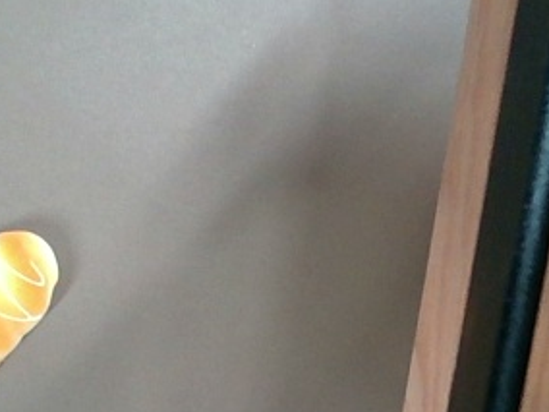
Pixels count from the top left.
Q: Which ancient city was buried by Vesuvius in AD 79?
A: Pompeii
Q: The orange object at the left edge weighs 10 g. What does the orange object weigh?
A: 10 g
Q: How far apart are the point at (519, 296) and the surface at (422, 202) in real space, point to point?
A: ~0.284m
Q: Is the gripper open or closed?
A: Can't tell; no jaws clearly visible
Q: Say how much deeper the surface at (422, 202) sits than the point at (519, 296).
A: ~0.280m
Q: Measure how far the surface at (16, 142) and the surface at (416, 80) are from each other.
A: ~0.196m
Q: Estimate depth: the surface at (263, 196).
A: ~0.374m
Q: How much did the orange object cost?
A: I can't tell its price from the photo.
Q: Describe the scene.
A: A plain grey surface fills most of the view, with soft shadows across it. A shiny orange object with pale lines is partly visible at the left edge. On the right, a wood-grain strip runs beside a dark strip.
